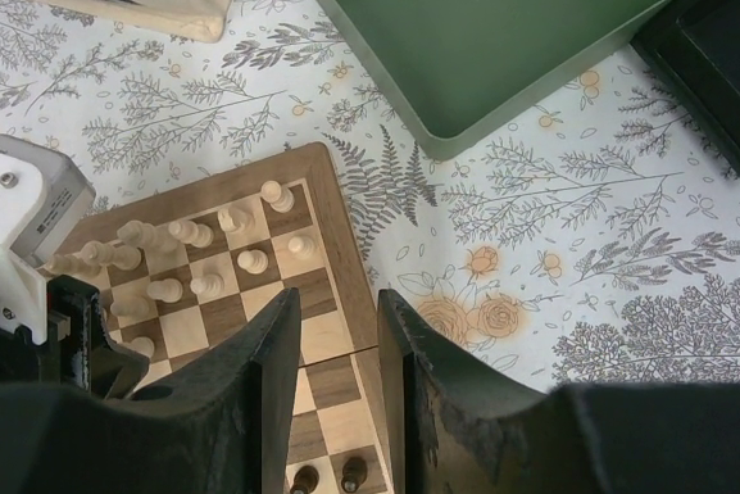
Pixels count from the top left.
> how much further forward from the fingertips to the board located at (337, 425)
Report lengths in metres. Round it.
0.04
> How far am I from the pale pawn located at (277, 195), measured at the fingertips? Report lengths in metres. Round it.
0.18
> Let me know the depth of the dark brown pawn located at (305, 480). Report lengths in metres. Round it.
0.31
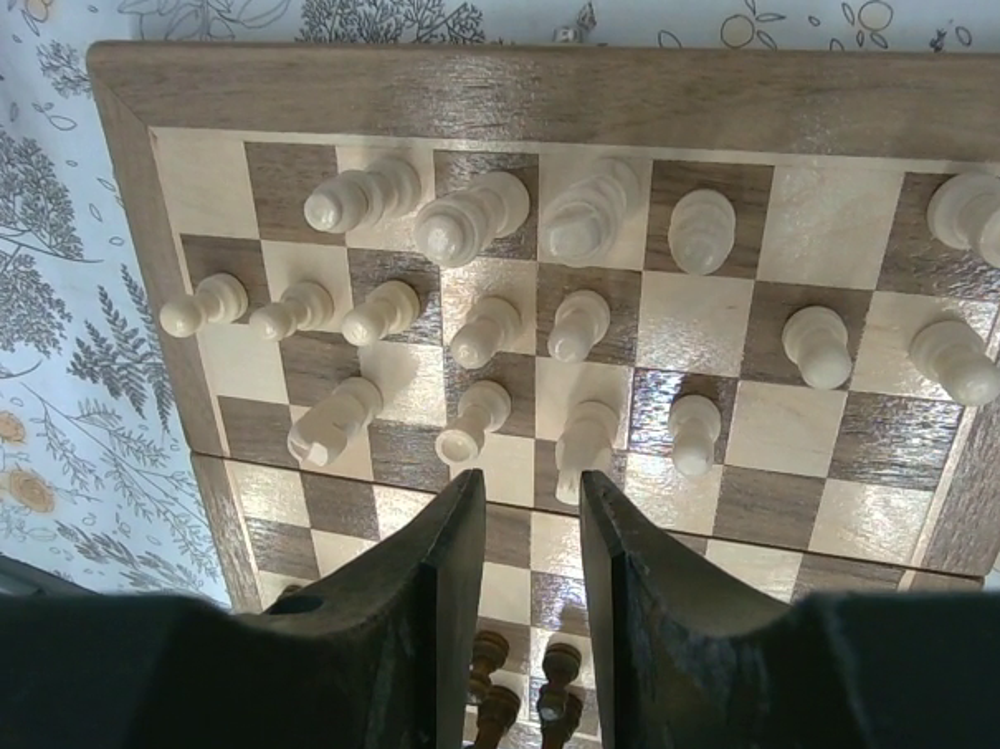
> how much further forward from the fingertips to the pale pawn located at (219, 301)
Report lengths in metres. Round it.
0.08
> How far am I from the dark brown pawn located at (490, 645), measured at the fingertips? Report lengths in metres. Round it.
0.14
